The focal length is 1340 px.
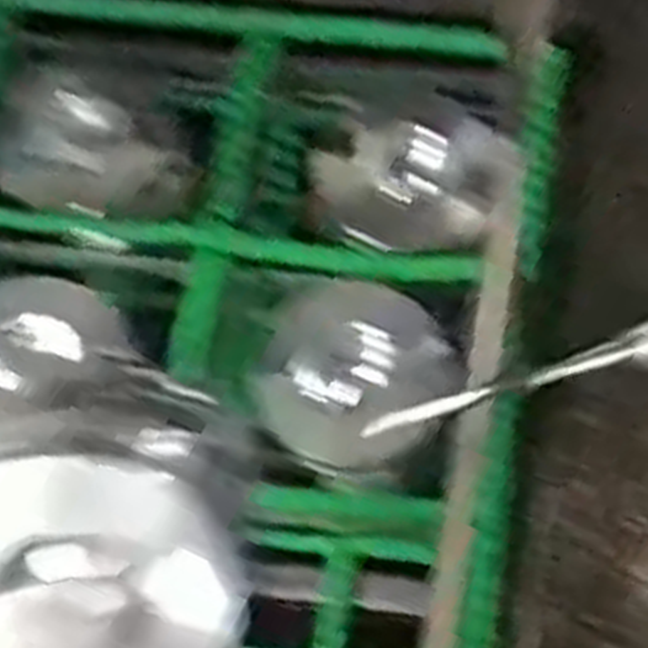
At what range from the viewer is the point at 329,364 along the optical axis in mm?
692

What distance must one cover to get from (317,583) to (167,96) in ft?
1.019

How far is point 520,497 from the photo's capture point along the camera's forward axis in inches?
26.44

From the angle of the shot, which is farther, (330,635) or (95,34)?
(95,34)

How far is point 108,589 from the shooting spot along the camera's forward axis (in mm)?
412

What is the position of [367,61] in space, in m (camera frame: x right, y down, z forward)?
(0.026, -0.146, 0.771)

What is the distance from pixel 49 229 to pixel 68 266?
0.029 m

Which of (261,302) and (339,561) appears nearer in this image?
(339,561)

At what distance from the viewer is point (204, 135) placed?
84.1 centimetres

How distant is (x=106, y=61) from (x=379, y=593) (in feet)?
1.173

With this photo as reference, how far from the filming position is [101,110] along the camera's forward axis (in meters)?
0.756

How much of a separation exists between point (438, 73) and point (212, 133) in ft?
0.513

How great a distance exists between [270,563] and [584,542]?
0.172 m

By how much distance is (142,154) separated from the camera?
78.9 centimetres

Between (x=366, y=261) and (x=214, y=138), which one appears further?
(x=214, y=138)

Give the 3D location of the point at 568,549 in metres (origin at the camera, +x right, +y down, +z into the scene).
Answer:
(0.123, 0.114, 0.666)

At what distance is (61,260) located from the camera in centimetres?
76.0

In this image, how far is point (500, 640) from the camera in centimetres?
66.5

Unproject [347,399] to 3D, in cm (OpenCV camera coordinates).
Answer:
(1.2, 3.8, 67.1)

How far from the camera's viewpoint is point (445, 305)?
2.285ft

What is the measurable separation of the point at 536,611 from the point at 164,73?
391 mm
